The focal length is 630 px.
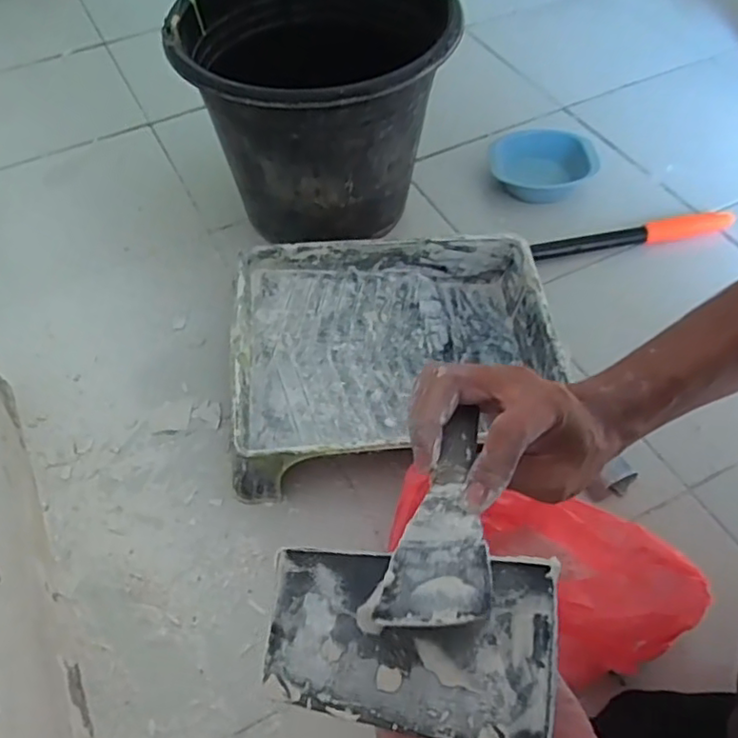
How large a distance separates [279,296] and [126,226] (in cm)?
30.8

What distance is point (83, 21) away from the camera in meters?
1.258

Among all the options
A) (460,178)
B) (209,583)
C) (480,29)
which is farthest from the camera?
(480,29)

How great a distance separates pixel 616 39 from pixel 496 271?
790mm

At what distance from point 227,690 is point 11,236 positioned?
0.699 meters

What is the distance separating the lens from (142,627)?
1.855 ft

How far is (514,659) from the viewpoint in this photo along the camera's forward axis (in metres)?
0.258

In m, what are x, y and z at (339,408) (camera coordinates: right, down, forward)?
(-0.031, 0.042, 0.658)

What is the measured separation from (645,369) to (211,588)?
16.69 inches

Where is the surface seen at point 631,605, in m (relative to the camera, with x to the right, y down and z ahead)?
(0.196, 0.177, 0.477)

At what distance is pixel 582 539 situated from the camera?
21.29 inches

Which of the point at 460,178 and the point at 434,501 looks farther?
the point at 460,178

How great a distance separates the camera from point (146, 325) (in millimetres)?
786

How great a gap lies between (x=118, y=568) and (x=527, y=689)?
1.529 feet

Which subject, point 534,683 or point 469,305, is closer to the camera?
point 534,683

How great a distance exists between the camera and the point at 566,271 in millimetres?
840

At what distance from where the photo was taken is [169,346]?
2.505ft

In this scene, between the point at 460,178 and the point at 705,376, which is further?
the point at 460,178

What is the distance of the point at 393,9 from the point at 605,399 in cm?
63.9

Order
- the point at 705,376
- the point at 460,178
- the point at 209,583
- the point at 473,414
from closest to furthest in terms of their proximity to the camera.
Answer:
the point at 473,414 → the point at 705,376 → the point at 209,583 → the point at 460,178

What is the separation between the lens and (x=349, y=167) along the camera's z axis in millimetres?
732

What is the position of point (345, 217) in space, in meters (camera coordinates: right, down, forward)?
(-0.031, -0.189, 0.804)

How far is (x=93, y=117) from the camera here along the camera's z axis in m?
1.024
